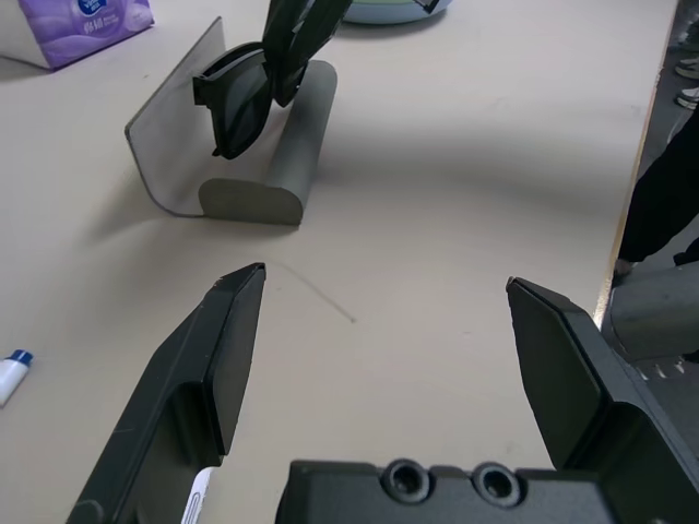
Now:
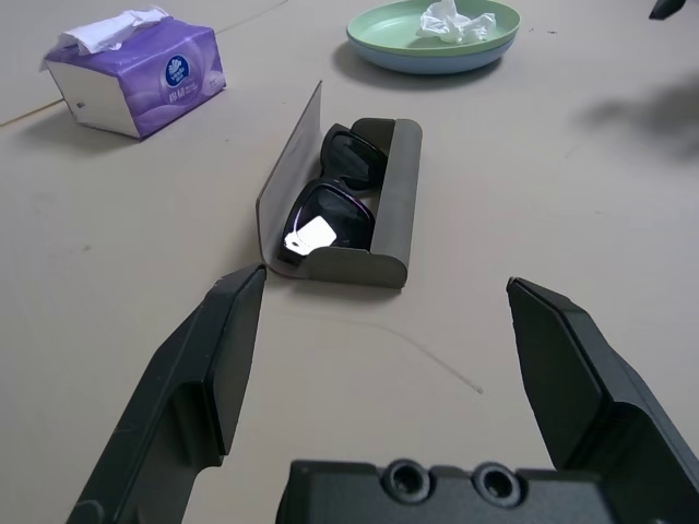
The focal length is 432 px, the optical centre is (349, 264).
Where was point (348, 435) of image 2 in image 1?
hidden
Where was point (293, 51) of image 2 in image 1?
out of view
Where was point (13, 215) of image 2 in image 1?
out of view
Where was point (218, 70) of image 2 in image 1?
[144, 4]
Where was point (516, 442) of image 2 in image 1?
[383, 370]
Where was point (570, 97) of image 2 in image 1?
[505, 54]
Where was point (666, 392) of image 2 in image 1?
hidden
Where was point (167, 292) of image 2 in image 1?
[56, 222]
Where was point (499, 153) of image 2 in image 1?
[423, 103]
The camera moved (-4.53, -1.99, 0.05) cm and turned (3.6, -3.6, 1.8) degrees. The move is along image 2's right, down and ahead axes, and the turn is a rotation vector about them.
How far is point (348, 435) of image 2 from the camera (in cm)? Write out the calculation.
Match in image 1: hidden, so can't triangulate
Depth by eye ≈ 19.7 cm
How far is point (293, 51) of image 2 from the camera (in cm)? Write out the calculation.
Match in image 1: out of view, so can't triangulate
Depth by eye ≈ 52.5 cm
